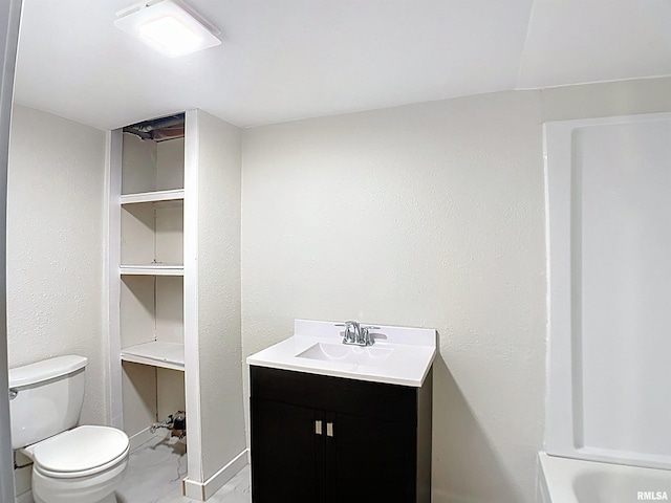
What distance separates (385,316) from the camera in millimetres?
2146

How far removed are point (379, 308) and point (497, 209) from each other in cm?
82

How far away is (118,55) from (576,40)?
1.80m

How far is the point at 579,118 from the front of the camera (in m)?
1.81

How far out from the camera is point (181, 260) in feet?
8.89

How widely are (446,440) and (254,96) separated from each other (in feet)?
6.81

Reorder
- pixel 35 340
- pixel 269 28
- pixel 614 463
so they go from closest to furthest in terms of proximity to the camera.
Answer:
1. pixel 269 28
2. pixel 614 463
3. pixel 35 340

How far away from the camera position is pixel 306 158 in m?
2.33

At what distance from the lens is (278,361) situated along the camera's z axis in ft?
5.94

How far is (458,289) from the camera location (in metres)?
1.99

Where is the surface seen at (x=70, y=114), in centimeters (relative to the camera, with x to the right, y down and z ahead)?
(-153, -79, 221)

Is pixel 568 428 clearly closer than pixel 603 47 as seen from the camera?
No

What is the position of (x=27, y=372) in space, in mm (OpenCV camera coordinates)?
(-1571, 618, 1946)

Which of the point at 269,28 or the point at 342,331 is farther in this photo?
the point at 342,331

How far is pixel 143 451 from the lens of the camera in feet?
8.56

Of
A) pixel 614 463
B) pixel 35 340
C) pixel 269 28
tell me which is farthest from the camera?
pixel 35 340

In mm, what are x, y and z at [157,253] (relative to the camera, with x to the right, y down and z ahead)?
(-1311, 12, 2812)

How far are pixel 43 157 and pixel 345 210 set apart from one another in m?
1.73

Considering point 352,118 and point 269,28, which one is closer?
point 269,28

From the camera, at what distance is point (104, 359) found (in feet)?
8.07

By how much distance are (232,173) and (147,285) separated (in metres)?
1.08

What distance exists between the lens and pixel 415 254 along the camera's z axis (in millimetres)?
2074

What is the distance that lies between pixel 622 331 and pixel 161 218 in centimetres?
286
